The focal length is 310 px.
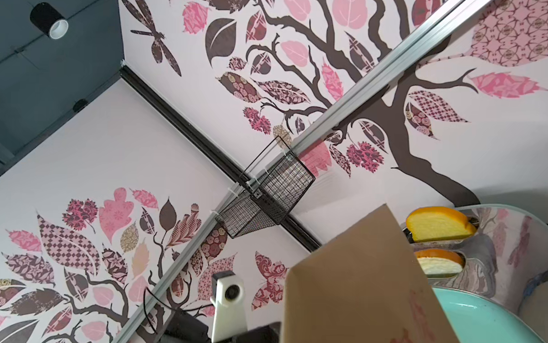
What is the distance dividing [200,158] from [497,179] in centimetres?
82.8

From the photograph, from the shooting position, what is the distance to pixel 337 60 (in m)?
0.521

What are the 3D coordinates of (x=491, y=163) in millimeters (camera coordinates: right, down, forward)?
(346, -11, 473)

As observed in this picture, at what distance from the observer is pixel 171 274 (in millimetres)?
899

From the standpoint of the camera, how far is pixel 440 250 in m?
0.414

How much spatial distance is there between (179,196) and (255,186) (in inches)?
9.63

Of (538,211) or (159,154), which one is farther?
(159,154)

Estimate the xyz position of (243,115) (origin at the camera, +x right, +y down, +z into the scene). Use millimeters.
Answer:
(-78, -133, 811)

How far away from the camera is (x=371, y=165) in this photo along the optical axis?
2.136ft

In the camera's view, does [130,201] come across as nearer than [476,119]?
No

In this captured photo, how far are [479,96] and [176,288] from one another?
86.9 centimetres

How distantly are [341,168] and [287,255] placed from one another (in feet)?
1.489

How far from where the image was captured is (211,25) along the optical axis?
64.9 cm

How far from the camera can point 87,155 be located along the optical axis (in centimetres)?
92.3

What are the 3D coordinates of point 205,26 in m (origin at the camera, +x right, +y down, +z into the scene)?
(-0.139, -0.276, 0.658)

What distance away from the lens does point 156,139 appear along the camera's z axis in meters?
1.005

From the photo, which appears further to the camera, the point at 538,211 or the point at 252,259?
the point at 252,259

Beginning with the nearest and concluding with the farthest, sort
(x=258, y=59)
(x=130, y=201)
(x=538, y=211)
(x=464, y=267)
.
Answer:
(x=464, y=267) < (x=538, y=211) < (x=258, y=59) < (x=130, y=201)

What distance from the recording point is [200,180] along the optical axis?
102.5cm

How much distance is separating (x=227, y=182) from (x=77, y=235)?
45.0 centimetres

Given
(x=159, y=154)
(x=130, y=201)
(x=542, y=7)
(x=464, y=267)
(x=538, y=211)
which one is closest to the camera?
(x=542, y=7)

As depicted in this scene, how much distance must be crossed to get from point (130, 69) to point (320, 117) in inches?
28.33

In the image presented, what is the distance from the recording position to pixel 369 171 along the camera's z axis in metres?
0.669
